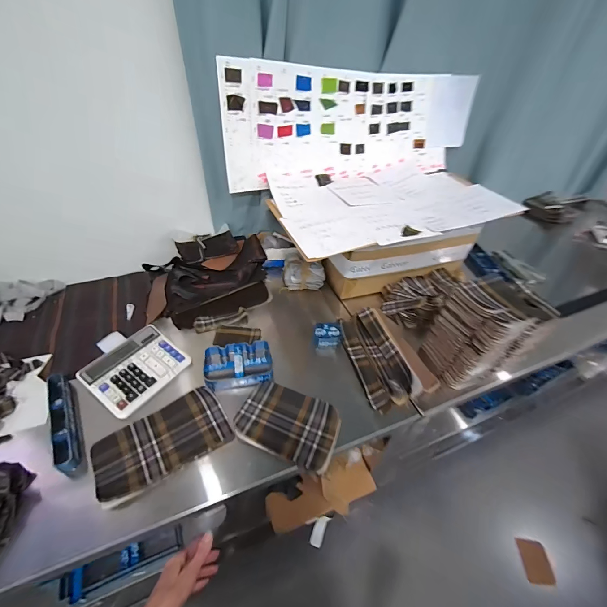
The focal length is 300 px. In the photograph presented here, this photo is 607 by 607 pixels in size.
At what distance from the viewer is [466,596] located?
1058 millimetres

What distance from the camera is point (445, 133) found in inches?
40.76

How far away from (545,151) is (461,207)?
68.1 centimetres

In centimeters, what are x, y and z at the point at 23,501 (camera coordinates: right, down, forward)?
(-47.9, 33.8, 51.9)

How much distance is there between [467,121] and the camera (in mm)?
1009

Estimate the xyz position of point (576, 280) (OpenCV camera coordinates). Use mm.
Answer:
(1462, -121, 1625)

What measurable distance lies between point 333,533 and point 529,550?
685mm

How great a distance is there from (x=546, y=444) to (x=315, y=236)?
62.75 inches

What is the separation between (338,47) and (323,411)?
2.961 ft

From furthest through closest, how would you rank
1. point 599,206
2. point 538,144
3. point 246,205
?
point 599,206, point 538,144, point 246,205

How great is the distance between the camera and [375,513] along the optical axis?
1.096 m

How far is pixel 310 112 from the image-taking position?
84.6 cm

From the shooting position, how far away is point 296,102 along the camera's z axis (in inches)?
32.12

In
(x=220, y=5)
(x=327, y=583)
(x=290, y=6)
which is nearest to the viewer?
(x=220, y=5)

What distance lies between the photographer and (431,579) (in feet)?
3.528

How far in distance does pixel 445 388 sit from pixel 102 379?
0.771 metres

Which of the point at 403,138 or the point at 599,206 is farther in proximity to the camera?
the point at 599,206

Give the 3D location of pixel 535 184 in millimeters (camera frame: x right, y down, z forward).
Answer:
(967, -498, 1265)

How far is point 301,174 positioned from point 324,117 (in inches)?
6.54

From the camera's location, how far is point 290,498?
2.624ft

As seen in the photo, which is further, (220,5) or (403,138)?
(403,138)

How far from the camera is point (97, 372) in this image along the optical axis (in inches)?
26.41

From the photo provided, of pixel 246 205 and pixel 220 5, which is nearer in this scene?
pixel 220 5
